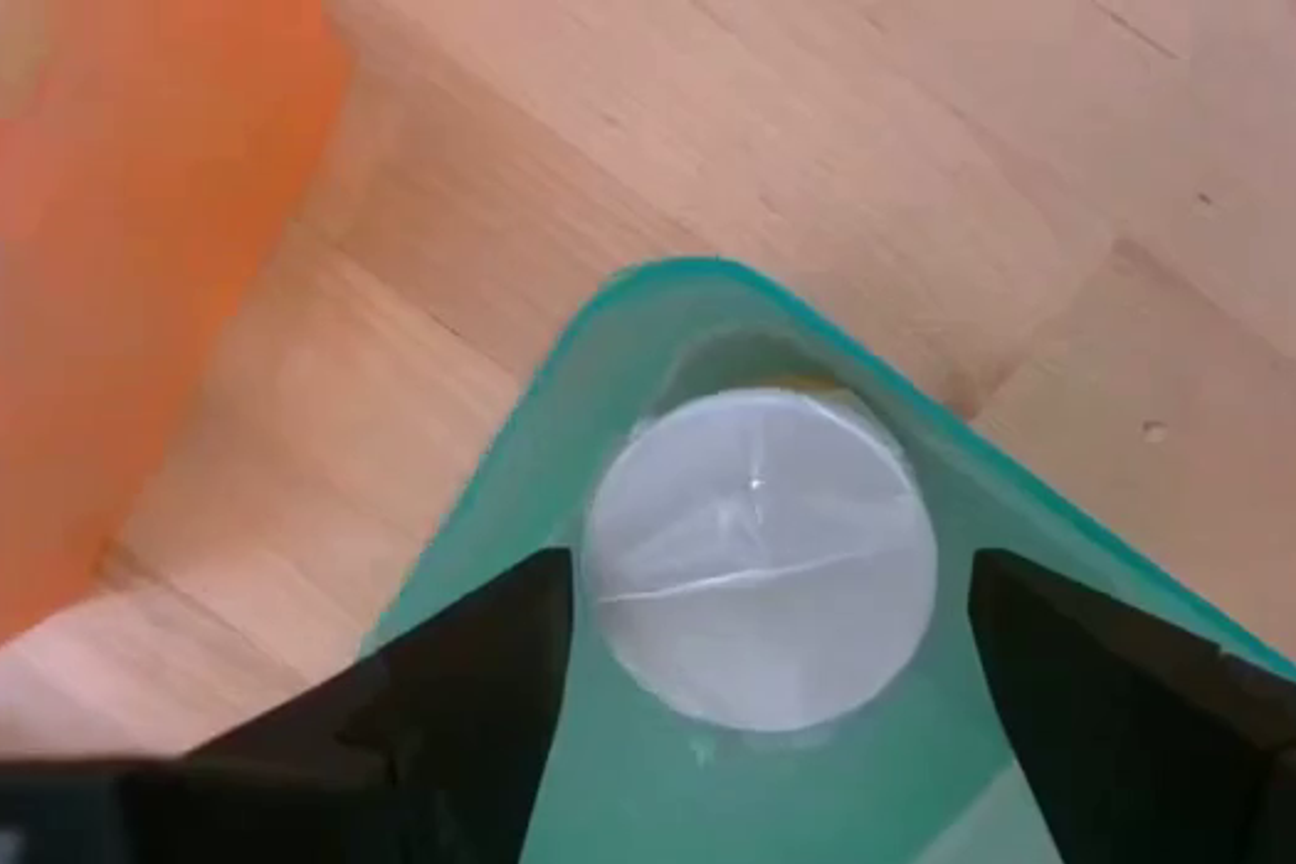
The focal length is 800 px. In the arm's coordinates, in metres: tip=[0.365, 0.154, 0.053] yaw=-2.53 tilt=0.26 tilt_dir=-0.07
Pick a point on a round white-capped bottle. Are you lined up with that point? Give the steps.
Round white-capped bottle: pixel (766, 566)
Spot straight below the gripper: (790, 575)
Offset right in the picture ≈ -0.002 m
Offset up in the picture ≈ 0.004 m
Picture right, in the arm's axes = (cos(yaw), sin(yaw)) = (cos(-2.53), sin(-2.53)) = (-0.819, -0.574)
Picture up, in the arm's axes = (-sin(yaw), cos(yaw)) = (0.574, -0.819)
Move = offset right × picture right + offset up × picture up = -0.002 × (-0.819, -0.574) + 0.004 × (0.574, -0.819) = (0.004, -0.002) m
Target = tip + move = (0.365, 0.154) + (0.004, -0.002) = (0.369, 0.152) m
Distance to move = √(0.004² + (-0.002)²) = 0.004 m
Lined up (within 0.02 m)? 0.004 < 0.02, so yes
